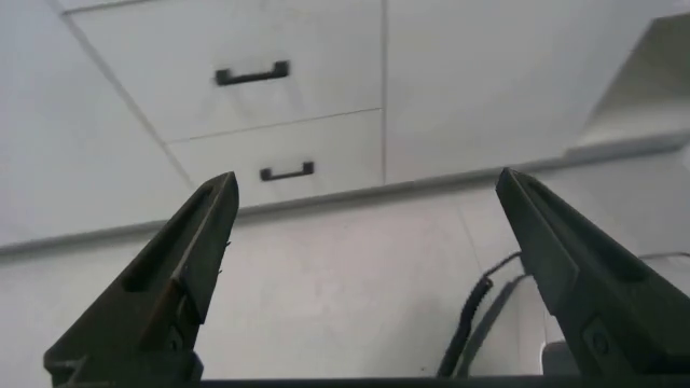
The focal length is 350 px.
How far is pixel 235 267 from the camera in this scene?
78.4 centimetres

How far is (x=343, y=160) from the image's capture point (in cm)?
69.9

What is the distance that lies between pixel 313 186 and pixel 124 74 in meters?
0.389

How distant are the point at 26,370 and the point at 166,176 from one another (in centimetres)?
49.1

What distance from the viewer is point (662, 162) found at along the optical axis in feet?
2.751

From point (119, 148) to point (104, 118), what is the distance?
0.227 feet

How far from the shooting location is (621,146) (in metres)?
0.822

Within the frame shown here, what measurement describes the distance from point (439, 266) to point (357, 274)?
0.179 metres

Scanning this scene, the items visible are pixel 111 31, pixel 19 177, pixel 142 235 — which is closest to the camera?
pixel 111 31

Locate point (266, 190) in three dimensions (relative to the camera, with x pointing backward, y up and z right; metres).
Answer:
(-0.752, 0.018, -0.161)

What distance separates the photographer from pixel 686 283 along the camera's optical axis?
68.0cm

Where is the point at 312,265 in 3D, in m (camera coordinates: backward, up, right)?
(-0.780, -0.148, -0.068)

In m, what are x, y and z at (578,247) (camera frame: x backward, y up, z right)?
(-0.091, -0.013, 0.061)

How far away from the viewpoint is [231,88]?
0.535 m

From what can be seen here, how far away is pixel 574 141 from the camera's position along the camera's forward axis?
28.84 inches

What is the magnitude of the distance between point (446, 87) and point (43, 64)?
0.580 m

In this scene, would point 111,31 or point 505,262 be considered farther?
point 505,262

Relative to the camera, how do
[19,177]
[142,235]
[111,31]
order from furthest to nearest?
1. [142,235]
2. [19,177]
3. [111,31]

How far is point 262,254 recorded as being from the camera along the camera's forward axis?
2.617ft

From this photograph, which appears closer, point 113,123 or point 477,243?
point 113,123

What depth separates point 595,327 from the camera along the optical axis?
0.268 ft

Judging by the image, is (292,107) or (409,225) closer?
(292,107)

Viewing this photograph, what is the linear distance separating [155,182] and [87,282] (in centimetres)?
32.0
